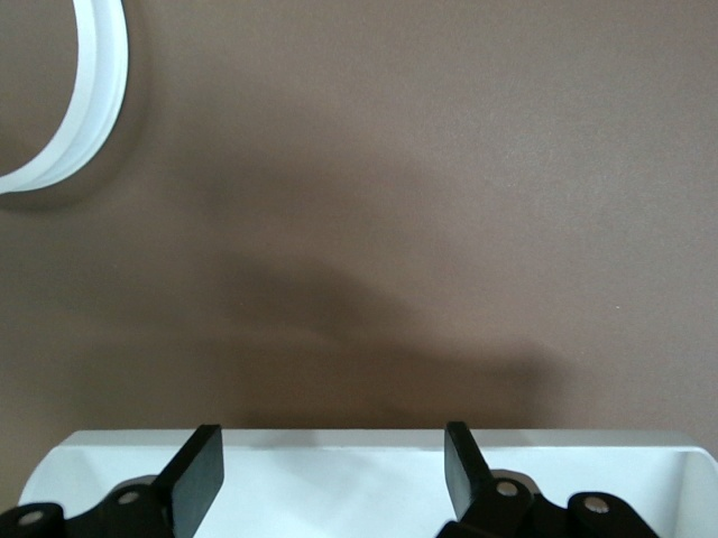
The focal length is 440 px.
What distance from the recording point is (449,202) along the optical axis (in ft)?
0.706

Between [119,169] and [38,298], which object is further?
[38,298]

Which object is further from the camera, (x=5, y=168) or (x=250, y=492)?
(x=5, y=168)

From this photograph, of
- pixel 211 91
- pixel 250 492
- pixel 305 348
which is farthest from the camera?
pixel 305 348

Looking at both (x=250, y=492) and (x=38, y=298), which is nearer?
(x=250, y=492)

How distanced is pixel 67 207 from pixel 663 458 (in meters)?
0.300

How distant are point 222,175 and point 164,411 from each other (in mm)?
150

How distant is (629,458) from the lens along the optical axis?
16.2 centimetres

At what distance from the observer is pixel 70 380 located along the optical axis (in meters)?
0.264

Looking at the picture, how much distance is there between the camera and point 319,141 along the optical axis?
8.37 inches

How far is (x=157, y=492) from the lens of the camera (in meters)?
0.114

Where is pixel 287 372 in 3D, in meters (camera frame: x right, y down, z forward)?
(-0.043, 0.057, 0.249)

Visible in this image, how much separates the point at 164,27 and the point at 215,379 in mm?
186

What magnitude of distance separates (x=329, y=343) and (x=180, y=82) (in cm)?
15.3

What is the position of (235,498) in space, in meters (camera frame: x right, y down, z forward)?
(-0.056, 0.099, 0.190)

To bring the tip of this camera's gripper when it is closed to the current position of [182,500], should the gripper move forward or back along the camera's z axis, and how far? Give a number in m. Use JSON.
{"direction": "back", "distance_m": 0.044}

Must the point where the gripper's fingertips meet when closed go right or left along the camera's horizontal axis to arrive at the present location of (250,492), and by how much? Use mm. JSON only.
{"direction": "left", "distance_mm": 39}

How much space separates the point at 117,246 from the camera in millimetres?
237

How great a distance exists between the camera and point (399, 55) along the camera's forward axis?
0.653ft

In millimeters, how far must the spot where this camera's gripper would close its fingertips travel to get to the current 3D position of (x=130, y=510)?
77

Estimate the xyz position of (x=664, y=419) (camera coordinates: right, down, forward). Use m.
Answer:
(0.166, 0.080, 0.237)

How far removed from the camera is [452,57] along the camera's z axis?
0.197 meters

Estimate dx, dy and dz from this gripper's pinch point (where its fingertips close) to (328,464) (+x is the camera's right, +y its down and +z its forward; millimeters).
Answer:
(-4, 18, 17)

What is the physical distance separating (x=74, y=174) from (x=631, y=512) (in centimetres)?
27.1

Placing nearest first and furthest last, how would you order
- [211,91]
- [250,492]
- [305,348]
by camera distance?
[250,492], [211,91], [305,348]

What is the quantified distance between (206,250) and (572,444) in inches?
7.58

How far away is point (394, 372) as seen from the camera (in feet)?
0.797
